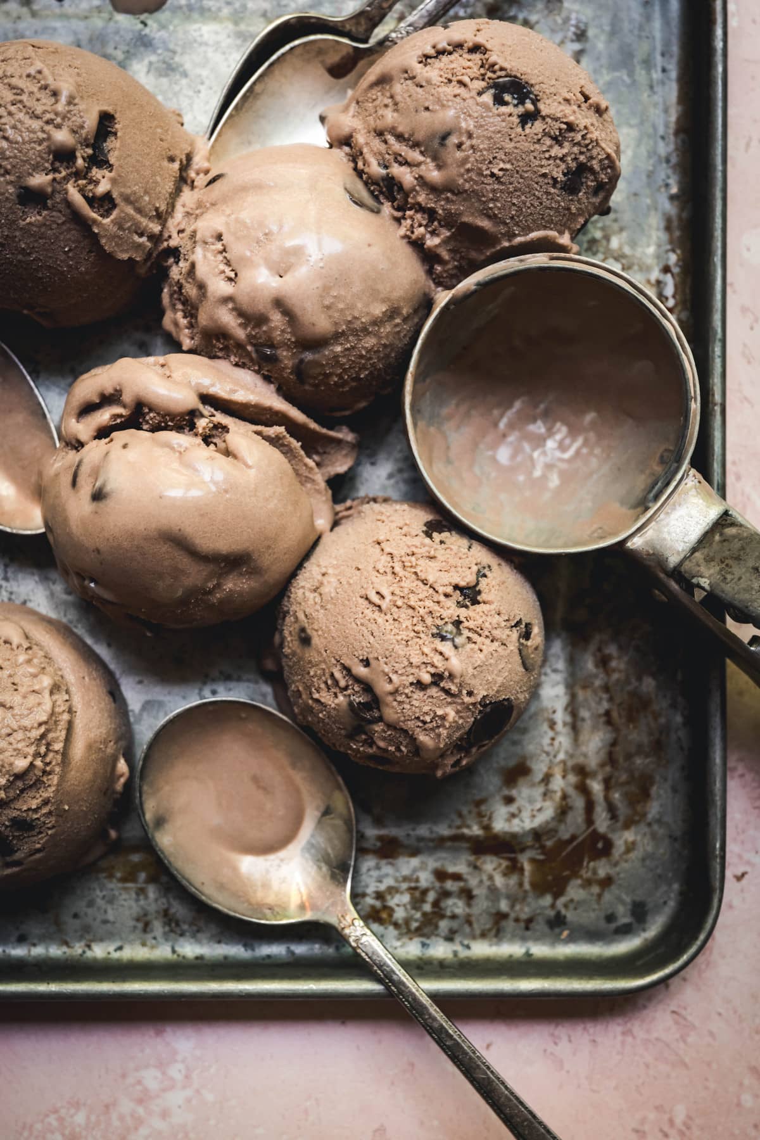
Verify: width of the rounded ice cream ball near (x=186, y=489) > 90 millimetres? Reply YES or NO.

NO

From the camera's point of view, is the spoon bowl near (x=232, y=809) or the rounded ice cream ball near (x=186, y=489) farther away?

The spoon bowl is the farther one.

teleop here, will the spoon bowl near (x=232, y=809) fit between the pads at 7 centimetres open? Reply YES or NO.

YES

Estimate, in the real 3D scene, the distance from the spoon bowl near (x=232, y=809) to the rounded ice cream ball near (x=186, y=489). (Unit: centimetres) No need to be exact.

It's about 7 centimetres.

